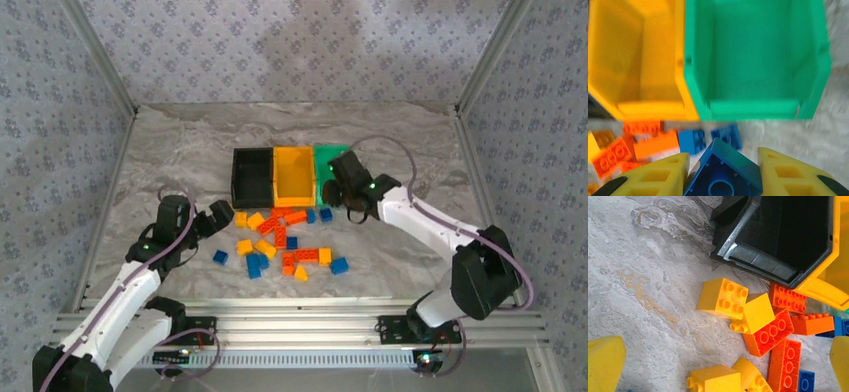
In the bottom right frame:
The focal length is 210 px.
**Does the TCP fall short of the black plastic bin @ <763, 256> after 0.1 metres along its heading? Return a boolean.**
True

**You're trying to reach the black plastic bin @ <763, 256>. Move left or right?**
right

